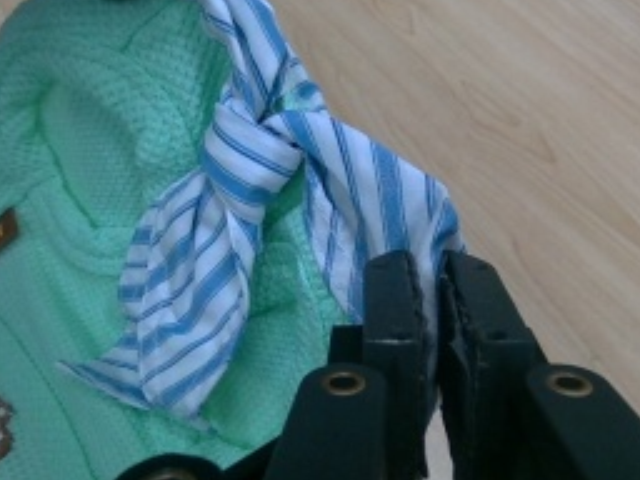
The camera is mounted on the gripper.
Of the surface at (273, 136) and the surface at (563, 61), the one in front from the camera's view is the surface at (273, 136).
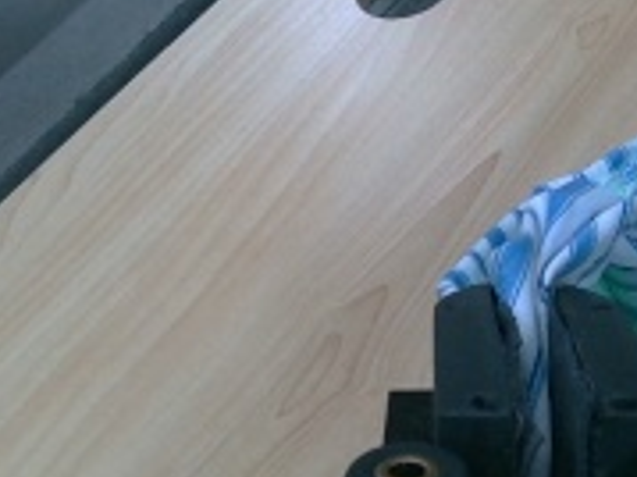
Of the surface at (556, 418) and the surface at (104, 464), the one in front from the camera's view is the surface at (556, 418).
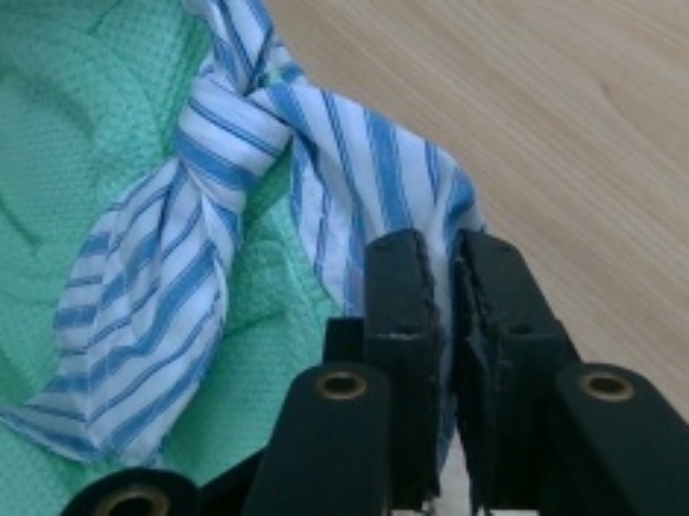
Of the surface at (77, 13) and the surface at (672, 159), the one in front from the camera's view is the surface at (77, 13).
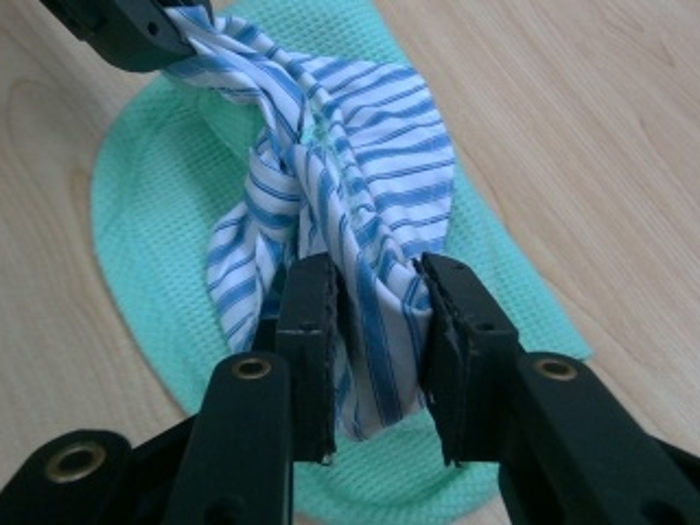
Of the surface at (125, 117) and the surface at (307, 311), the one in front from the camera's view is the surface at (307, 311).
